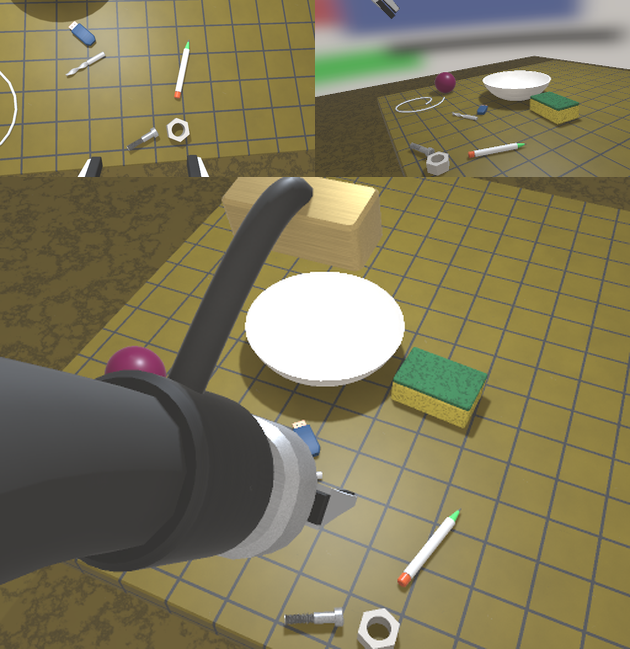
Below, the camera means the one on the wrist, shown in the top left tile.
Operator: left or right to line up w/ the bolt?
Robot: Left.
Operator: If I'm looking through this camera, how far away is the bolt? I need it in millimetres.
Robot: 364 mm.
